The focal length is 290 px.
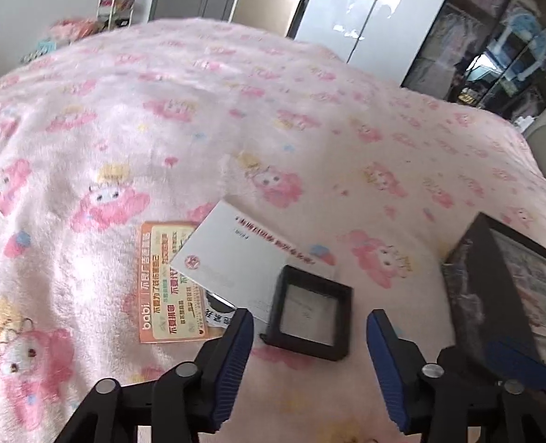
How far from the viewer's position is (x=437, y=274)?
1.101ft

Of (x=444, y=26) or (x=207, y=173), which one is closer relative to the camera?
(x=207, y=173)

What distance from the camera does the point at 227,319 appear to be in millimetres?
217

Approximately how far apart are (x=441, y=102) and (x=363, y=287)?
1.129 meters

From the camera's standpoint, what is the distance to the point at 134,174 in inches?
11.41

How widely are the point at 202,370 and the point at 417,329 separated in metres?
0.256

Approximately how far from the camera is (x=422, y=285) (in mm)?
304

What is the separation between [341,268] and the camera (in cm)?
28.7

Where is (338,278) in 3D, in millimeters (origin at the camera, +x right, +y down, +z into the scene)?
(65, 57, 276)

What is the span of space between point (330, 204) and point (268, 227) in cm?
10.7

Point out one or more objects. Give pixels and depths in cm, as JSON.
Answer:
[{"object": "white envelope", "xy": [235, 249], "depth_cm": 26.4}]

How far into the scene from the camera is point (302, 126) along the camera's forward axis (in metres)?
0.505

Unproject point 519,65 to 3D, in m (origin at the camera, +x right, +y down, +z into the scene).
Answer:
(1.696, -1.196, 1.222)

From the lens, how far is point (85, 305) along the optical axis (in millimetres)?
183

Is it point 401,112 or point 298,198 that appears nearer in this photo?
point 298,198

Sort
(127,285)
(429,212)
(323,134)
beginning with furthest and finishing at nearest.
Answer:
(323,134)
(429,212)
(127,285)

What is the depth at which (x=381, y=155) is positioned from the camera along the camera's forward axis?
0.518 m

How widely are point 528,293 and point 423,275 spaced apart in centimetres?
14.8
